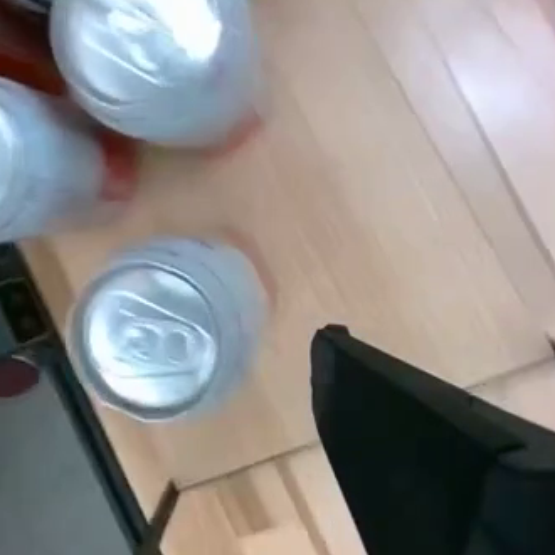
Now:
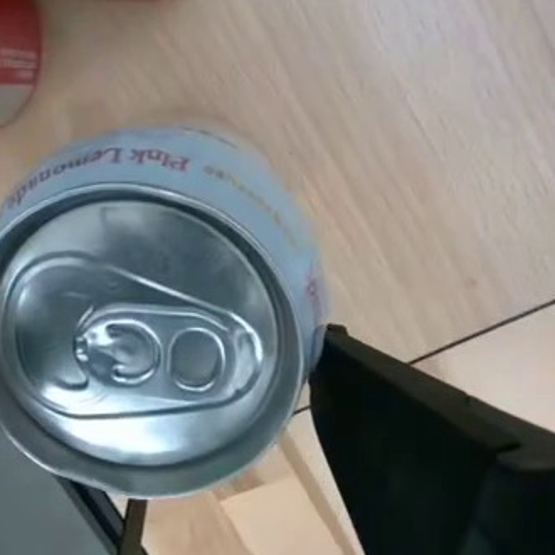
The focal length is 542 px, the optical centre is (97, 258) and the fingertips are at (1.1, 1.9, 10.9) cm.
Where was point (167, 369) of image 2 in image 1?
[164, 351]
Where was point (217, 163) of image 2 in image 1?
[206, 261]
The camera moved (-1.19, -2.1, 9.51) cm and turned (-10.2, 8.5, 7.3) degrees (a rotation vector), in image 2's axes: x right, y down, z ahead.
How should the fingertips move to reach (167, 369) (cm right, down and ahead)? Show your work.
Match in image 1: (164, 351)
Lens distortion: small
Corrected for the turn = (164, 351) rotated by (10.2, -8.5, -7.3) degrees = (88, 249)
Parallax in y = 249 - 369 = -120 px
Pixels from centre = 249 - 258 = -9 px
Depth = (focal length * move down - pixels from centre * move ahead) / parallax = (542 * (-2.1) - (-9) * 9.51) / (-120) = (-1138.2 - (-85.59)) / (-120) = -1052.61 / (-120) = 8.8 cm
Right of the camera = (x - centre x) * depth / focal length = (167 - 97) * 8.8 / 542 = 1.1 cm
Down from the camera = (y - centre y) * depth / focal length = (369 - 258) * 8.8 / 542 = 1.8 cm
Offset = (right, down, depth) - fingertips = (1.1, 1.8, 8.8) - (1.1, 1.9, 10.9) = (0.0, -0.1, -2.1) cm
Between the fingers? yes
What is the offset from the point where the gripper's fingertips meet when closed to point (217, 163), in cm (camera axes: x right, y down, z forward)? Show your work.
Match in image 1: (206, 261)
Lens distortion: small
Corrected for the turn = (206, 261) rotated by (10.2, -8.5, -7.3) degrees = (119, 156)
Parallax in x = 119 - 217 = -98 px
Pixels from centre = 119 - 97 = 22 px
Depth = (focal length * move right - pixels from centre * move ahead) / parallax = (542 * (-1.19) - 22 * 9.51) / (-98) = (-644.98 - 209.22) / (-98) = -854.2 / (-98) = 8.7 cm
Right of the camera = (x - centre x) * depth / focal length = (217 - 97) * 8.7 / 542 = 1.9 cm
Down from the camera = (y - centre y) * depth / focal length = (163 - 258) * 8.7 / 542 = -1.5 cm
Offset = (right, down, depth) - fingertips = (1.9, -1.5, 8.7) - (1.1, 1.9, 10.9) = (0.8, -3.4, -2.2) cm
Between the fingers? no
